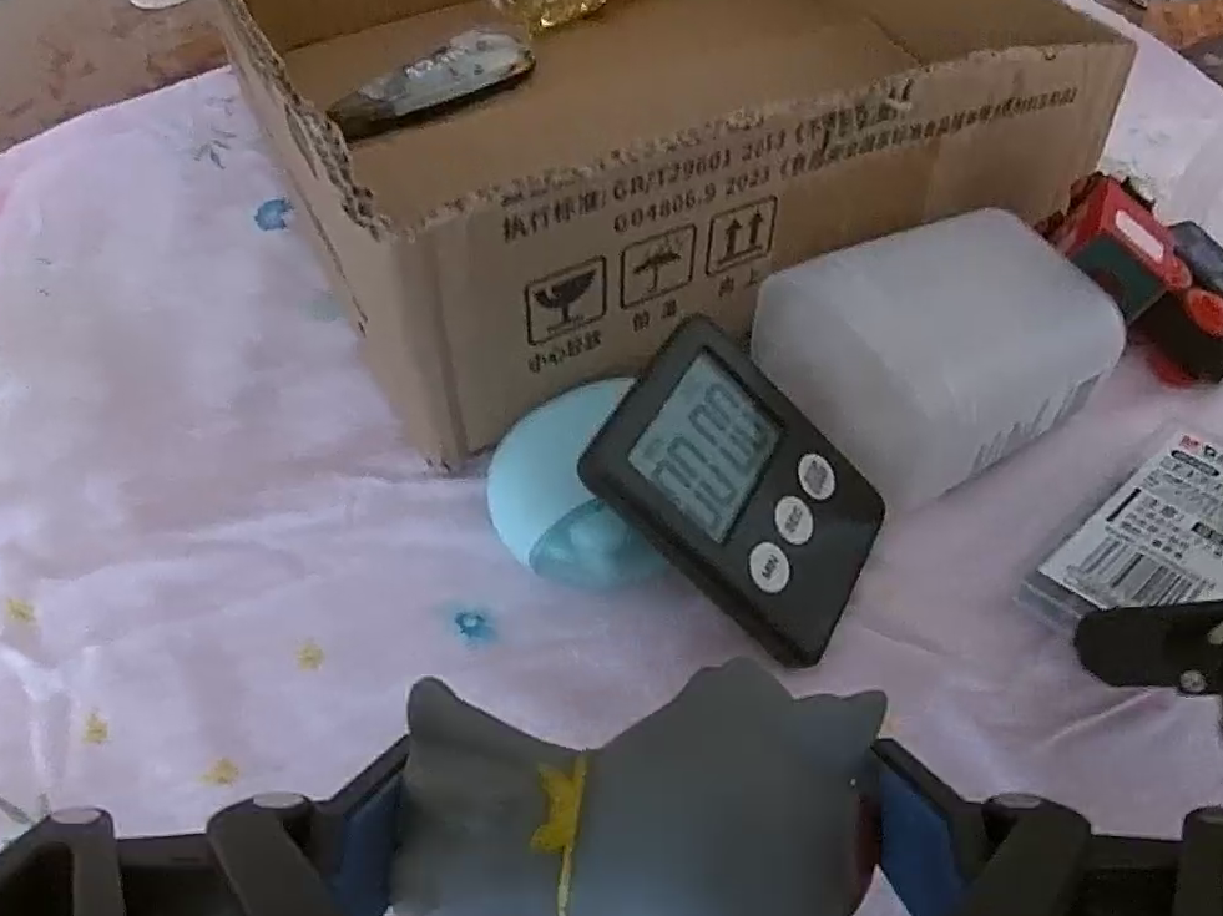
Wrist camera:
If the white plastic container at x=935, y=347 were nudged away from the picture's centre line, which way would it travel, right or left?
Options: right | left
right
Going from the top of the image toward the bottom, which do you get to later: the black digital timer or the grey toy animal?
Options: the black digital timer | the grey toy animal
the grey toy animal
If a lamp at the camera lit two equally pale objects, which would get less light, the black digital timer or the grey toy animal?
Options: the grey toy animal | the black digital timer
the black digital timer
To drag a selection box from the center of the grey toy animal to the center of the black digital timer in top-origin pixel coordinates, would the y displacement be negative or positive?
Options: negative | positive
negative
